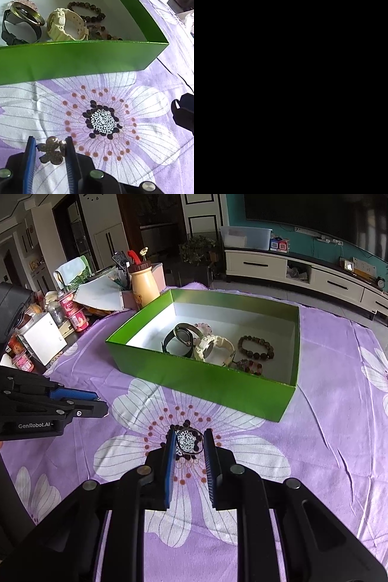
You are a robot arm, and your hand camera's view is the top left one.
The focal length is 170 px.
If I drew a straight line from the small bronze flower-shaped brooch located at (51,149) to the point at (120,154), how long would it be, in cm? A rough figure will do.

Around 12 centimeters.

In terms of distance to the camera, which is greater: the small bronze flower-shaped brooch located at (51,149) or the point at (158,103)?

I think the point at (158,103).

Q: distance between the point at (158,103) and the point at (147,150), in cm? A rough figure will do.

Roughly 8 centimeters.

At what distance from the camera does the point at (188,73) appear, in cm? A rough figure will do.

The camera is 36 centimeters from the point at (188,73).

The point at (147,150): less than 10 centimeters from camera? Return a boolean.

False

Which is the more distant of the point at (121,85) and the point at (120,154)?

It's the point at (121,85).

